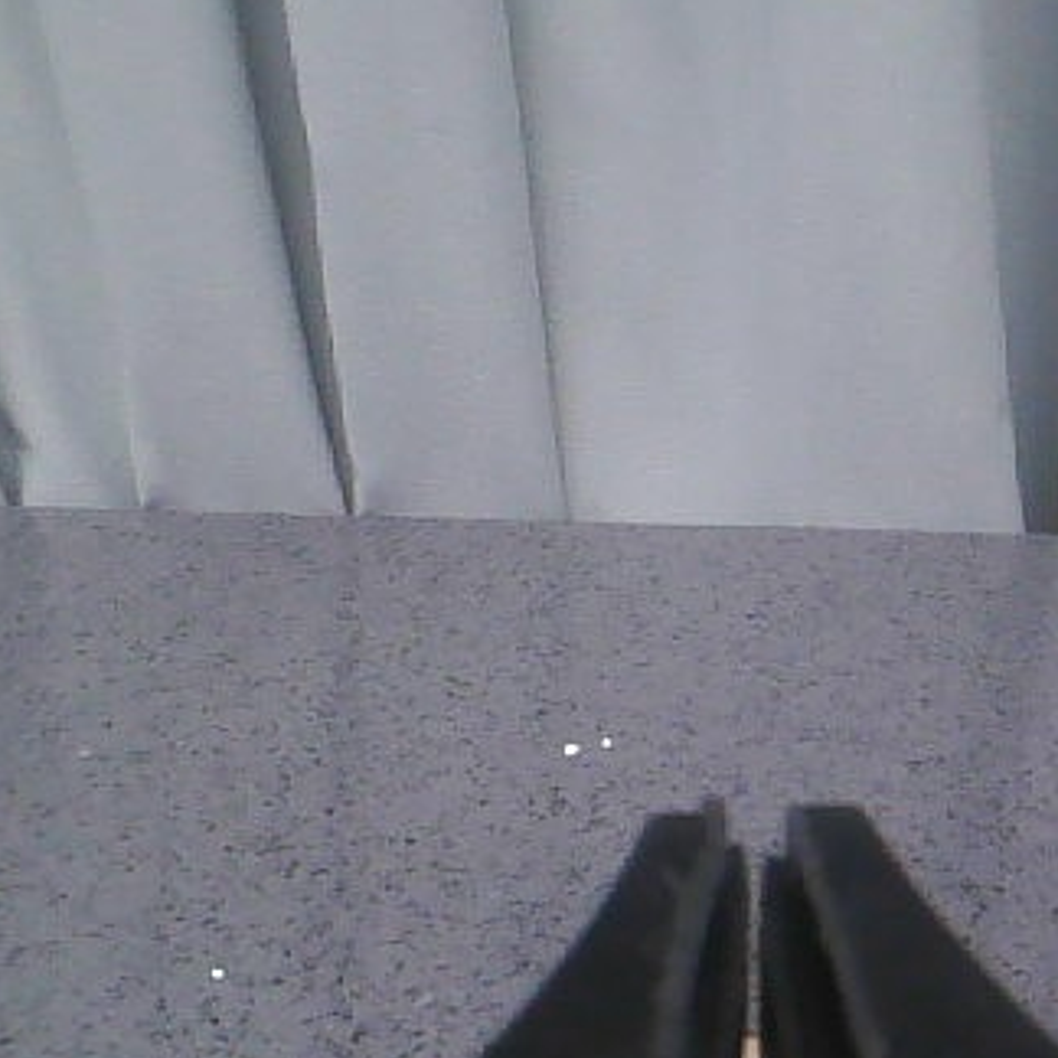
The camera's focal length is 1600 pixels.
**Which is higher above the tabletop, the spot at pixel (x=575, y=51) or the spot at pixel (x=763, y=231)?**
spot at pixel (x=575, y=51)

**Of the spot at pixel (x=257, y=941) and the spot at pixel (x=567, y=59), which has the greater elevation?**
spot at pixel (x=567, y=59)

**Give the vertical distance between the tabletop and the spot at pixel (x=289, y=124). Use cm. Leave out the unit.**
15.9

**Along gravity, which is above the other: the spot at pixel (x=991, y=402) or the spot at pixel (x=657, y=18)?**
spot at pixel (x=657, y=18)

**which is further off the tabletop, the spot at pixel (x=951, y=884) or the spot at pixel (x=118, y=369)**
spot at pixel (x=118, y=369)

